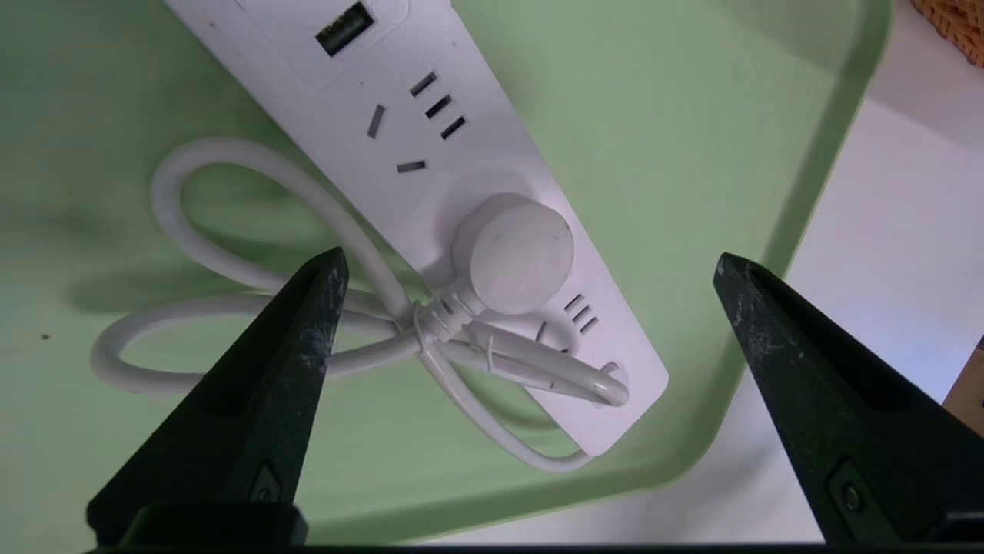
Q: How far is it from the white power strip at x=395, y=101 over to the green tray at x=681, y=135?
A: Around 13.4 cm.
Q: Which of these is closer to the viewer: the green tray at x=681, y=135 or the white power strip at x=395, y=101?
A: The white power strip, it seems.
